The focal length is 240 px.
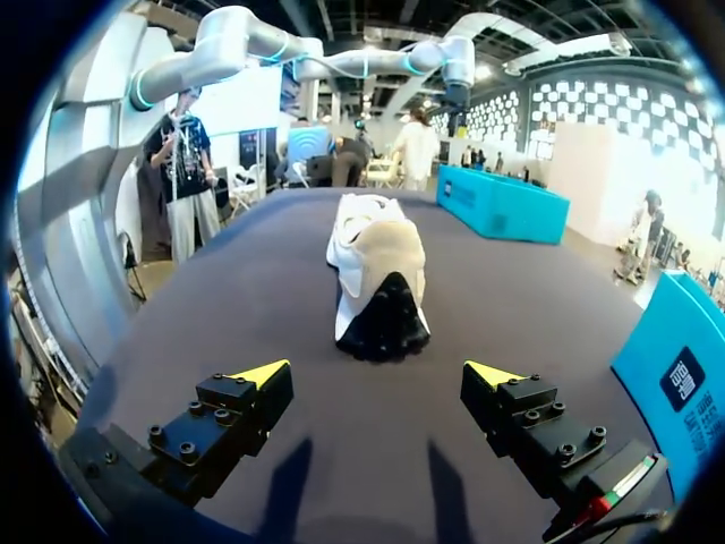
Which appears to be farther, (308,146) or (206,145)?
(308,146)

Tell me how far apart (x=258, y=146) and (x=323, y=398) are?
15.213 ft

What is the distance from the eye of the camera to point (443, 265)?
387 millimetres

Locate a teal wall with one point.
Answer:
(680, 363)

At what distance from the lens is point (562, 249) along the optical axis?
528 mm

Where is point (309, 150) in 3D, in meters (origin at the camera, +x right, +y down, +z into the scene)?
(-0.928, -1.738, 2.802)

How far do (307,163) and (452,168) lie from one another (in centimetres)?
234.4

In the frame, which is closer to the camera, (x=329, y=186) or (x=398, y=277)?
(x=398, y=277)

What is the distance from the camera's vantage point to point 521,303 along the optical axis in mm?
302

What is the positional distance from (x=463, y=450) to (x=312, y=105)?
20.428 feet

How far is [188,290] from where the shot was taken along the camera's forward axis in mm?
276

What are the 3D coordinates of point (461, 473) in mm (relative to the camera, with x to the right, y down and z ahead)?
(58, 136, 118)

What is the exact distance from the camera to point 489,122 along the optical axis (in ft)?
18.196

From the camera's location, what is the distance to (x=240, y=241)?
1.426 feet

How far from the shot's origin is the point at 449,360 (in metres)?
0.213

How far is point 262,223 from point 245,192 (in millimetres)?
3387

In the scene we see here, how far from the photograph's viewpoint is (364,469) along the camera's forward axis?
12.2 cm

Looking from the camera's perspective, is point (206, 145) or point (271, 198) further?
point (206, 145)
